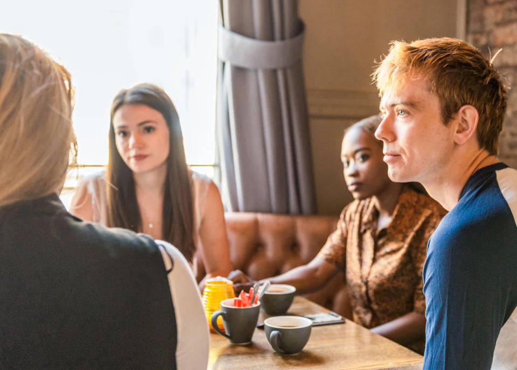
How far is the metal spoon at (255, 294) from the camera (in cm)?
129.3
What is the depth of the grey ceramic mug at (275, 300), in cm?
143.1
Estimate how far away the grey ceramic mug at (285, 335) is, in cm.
107.7
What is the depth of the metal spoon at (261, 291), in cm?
138.4
